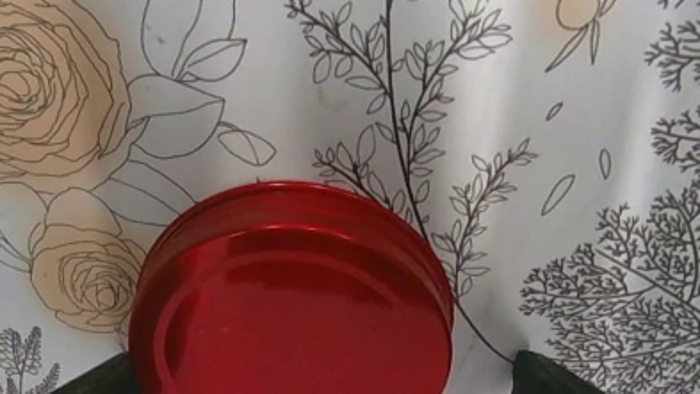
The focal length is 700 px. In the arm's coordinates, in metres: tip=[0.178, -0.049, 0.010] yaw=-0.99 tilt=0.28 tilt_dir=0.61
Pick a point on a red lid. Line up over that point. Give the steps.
Red lid: pixel (293, 311)
Where the gripper would land: (329, 363)
Gap right in the image ≈ -0.006 m
Gap up in the image ≈ 0.023 m
Image right, in the arm's axes = (cos(yaw), sin(yaw)) = (cos(-0.99), sin(-0.99)) = (0.549, -0.836)
Image up, in the arm's axes = (-sin(yaw), cos(yaw)) = (0.836, 0.549)
Move = gap right × image right + gap up × image up = -0.006 × (0.549, -0.836) + 0.023 × (0.836, 0.549) = (0.016, 0.018) m
Goal = tip + move = (0.178, -0.049) + (0.016, 0.018) = (0.194, -0.031) m
Distance to move = √(0.016² + 0.018²) = 0.024 m
Lined up before moving (within 0.02 m)? 0.024 ≥ 0.02, so no
